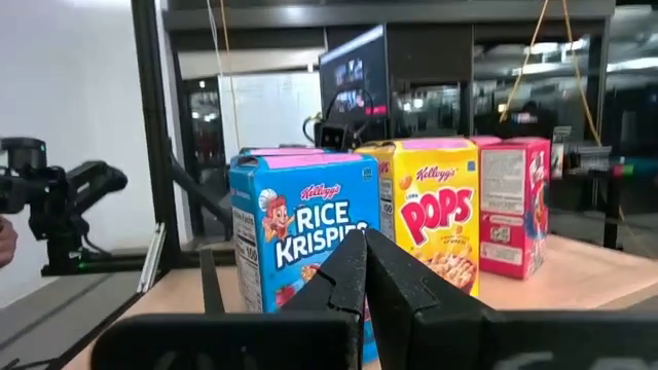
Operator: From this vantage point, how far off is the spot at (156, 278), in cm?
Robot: 73.1 cm
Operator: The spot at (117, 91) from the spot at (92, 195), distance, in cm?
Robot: 313.2 cm
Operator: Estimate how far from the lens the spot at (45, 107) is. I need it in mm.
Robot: 2856 mm
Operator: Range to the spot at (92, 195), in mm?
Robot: 855 mm
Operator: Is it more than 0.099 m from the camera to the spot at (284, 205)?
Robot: yep
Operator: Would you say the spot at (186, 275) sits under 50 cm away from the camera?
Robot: nope
